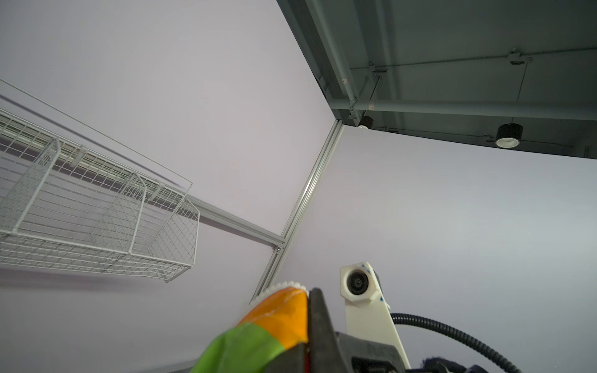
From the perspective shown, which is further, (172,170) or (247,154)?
(247,154)

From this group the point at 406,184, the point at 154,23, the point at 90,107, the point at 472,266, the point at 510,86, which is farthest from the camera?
the point at 510,86

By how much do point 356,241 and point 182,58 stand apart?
2.226 feet

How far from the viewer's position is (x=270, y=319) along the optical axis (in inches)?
2.83

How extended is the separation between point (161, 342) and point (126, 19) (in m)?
0.677

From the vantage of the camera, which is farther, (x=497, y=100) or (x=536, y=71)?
(x=497, y=100)

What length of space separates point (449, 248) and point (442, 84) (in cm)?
301.6

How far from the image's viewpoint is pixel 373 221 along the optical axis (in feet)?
2.391

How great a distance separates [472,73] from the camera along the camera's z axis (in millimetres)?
2509

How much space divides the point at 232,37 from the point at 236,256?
1.907ft

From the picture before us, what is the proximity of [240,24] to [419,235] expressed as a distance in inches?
29.16

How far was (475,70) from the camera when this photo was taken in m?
2.465

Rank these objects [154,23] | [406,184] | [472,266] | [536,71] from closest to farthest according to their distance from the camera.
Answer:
[154,23], [472,266], [406,184], [536,71]

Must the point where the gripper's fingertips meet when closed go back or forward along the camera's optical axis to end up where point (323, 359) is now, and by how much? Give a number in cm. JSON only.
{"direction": "back", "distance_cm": 3.5}

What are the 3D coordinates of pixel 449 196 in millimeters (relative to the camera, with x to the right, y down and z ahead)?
(462, 36, 658)

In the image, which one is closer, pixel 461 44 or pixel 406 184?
pixel 406 184

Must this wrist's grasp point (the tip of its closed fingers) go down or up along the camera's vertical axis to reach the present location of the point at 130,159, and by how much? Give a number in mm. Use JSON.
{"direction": "up", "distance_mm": 95}

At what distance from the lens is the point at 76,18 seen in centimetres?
31.5

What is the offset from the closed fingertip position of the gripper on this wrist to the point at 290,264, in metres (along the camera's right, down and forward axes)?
(-0.042, 0.234, 0.700)

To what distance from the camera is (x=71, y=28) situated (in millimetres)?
313

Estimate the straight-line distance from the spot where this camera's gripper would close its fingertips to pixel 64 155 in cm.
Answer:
43.6

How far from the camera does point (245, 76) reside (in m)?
0.556

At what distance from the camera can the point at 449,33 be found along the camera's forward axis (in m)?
2.300

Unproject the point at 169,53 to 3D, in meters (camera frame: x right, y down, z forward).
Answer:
(-0.263, -0.242, 0.414)

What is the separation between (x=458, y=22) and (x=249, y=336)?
3.118 m

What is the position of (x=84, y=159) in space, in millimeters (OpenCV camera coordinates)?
(-352, -37, 336)

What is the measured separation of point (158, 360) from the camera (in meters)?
0.542
